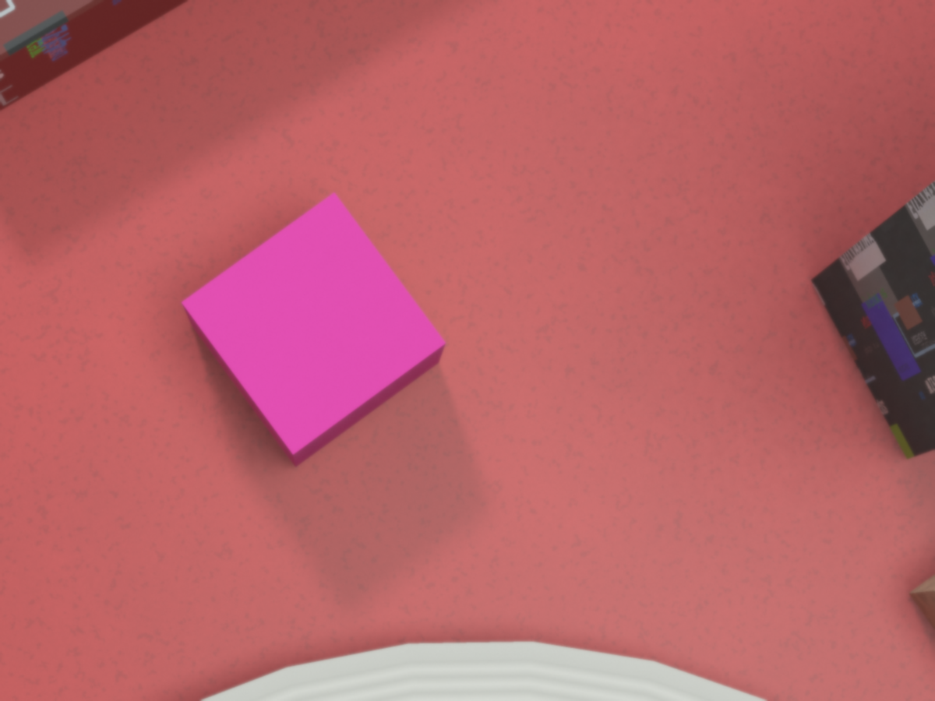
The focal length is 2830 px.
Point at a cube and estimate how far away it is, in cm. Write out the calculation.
Pixel: (315, 329)
Endpoints: (236, 386), (392, 272)
Span in the image = √((392 − 236)² + (386 − 272)²) = 193 px
Physical span ≈ 3.4 cm
Distance = focal length × physical span / span in the image = 2830 × 3.4 / 193 = 49.9 cm
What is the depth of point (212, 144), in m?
0.537
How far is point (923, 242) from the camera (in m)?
0.450
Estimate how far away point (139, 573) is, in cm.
52.7
